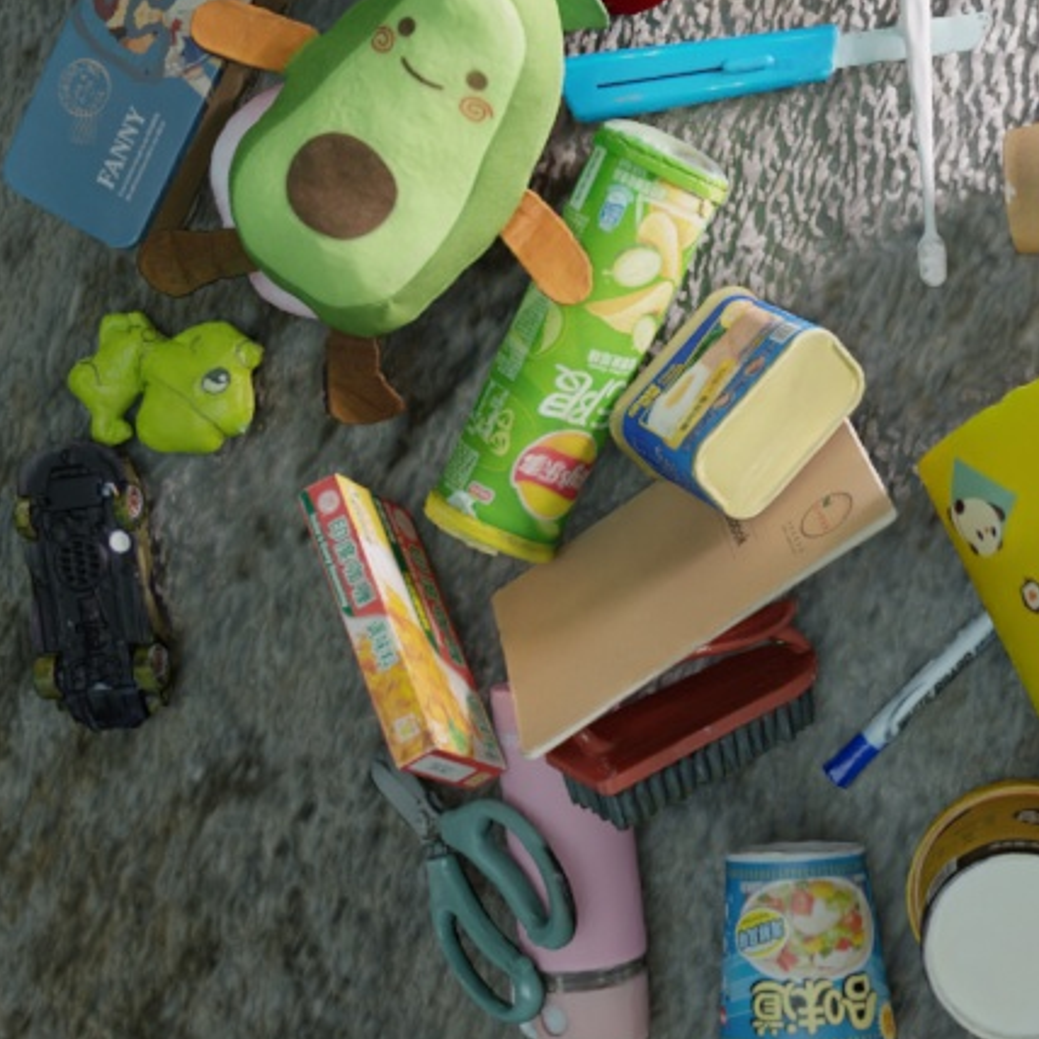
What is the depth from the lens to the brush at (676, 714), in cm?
109.5
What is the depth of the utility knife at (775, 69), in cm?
110.5
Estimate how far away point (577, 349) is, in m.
1.072
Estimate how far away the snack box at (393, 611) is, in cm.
111.0
